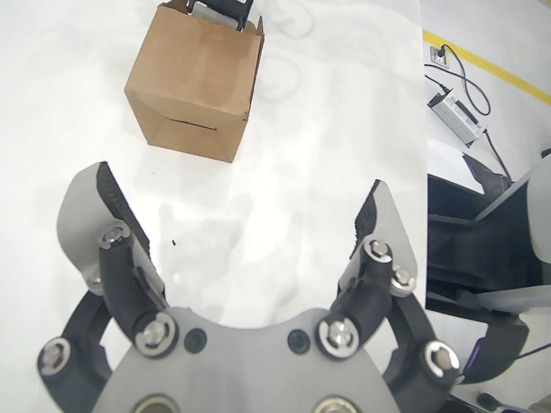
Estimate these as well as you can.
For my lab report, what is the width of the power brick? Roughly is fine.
About 128mm across.

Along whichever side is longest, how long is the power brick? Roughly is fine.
It measures roughly 291mm.

